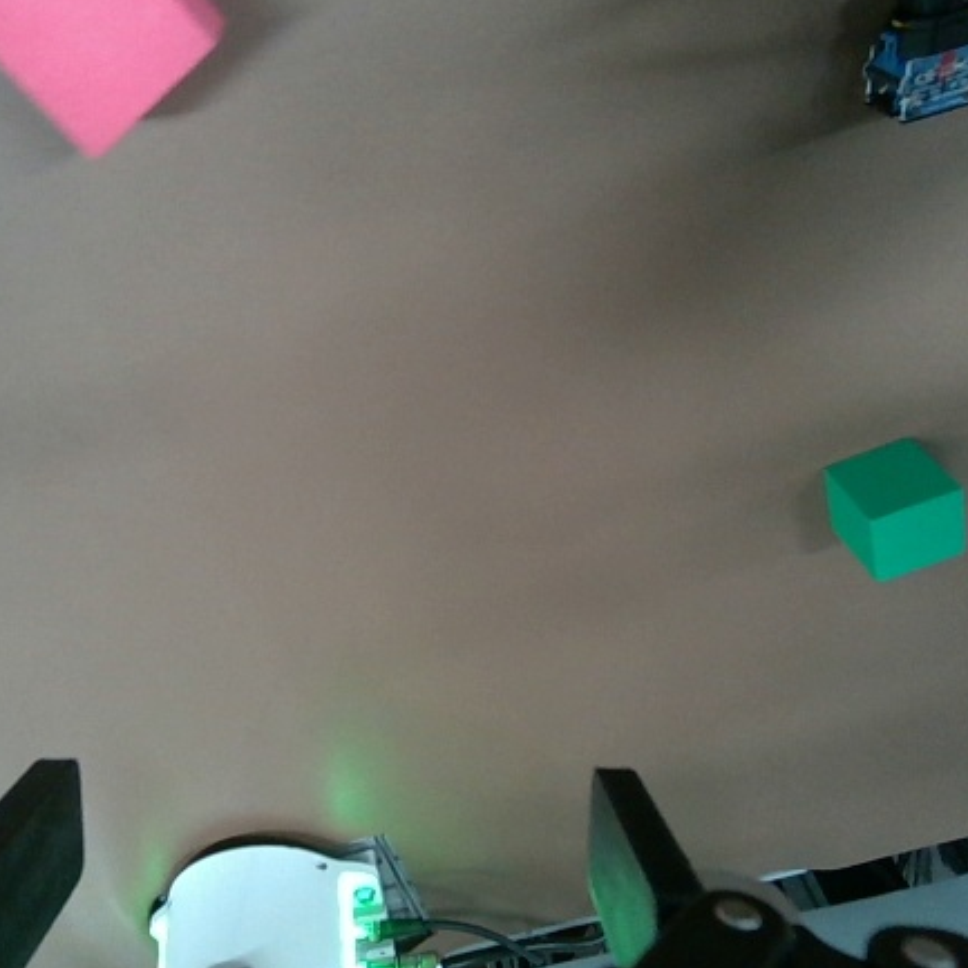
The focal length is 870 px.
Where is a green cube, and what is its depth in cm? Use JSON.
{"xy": [897, 508], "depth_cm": 45.3}
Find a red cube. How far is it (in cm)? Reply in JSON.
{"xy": [90, 36], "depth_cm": 28.3}
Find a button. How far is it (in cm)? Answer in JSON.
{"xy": [933, 59], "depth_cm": 34.0}
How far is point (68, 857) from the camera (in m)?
0.146
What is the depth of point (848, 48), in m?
0.363
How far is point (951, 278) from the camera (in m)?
0.428
